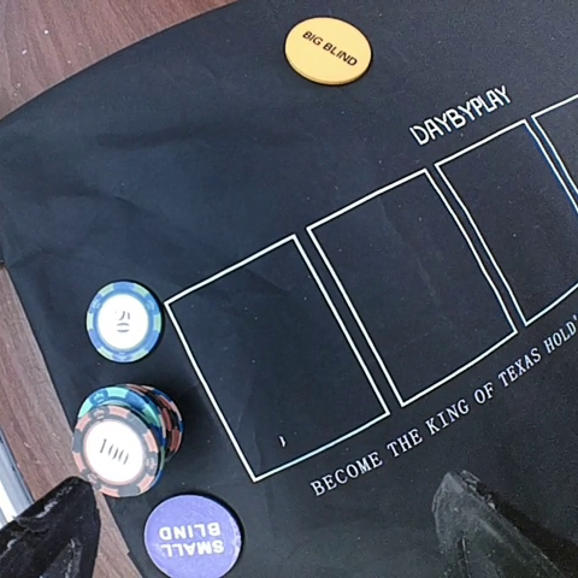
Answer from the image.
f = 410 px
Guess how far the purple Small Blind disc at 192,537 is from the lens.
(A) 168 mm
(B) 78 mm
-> A
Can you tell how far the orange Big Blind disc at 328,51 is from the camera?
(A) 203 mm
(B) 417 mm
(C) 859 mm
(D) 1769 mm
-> A
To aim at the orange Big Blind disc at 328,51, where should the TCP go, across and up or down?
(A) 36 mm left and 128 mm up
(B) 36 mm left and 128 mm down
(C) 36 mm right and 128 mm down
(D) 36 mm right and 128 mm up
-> D
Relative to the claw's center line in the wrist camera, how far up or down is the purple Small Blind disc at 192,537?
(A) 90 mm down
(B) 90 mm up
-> A
